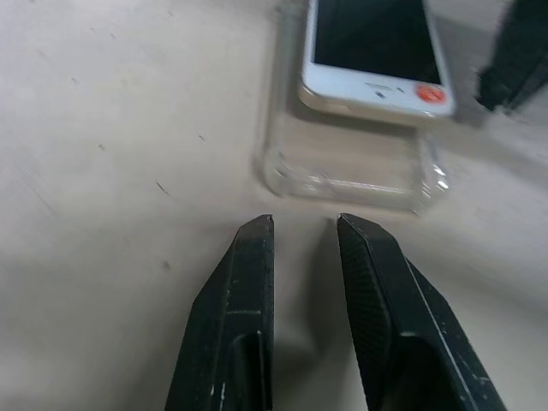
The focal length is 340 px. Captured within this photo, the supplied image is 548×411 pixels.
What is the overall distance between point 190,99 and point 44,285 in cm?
7.6

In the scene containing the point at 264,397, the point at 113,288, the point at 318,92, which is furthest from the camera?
the point at 318,92

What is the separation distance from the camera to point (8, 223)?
3.60 inches

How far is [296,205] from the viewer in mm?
106

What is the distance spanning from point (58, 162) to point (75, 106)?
2.4 centimetres

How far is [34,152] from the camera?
104 millimetres

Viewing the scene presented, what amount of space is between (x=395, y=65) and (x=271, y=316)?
102mm

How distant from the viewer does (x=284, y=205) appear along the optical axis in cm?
10.5

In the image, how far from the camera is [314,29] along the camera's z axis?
0.424 feet

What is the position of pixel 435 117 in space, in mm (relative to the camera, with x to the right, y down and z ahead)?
(55, -31, 114)

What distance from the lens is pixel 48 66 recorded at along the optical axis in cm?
12.4

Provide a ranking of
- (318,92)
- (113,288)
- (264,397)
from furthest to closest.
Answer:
(318,92) > (113,288) > (264,397)

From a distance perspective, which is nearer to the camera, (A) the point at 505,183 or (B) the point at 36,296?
(B) the point at 36,296

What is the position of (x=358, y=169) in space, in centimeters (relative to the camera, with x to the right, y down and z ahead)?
(2.8, -1.3, 11.4)

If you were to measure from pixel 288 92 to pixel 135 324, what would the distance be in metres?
0.095

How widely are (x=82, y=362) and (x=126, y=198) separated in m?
0.045

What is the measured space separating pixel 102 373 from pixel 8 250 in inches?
1.69

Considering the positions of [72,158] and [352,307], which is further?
[72,158]

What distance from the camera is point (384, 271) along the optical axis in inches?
2.64

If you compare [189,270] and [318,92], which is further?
[318,92]

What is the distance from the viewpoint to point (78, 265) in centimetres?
8.8

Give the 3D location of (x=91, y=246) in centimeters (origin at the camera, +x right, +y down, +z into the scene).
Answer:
(-5.0, 1.1, 9.1)

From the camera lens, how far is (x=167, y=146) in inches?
4.37
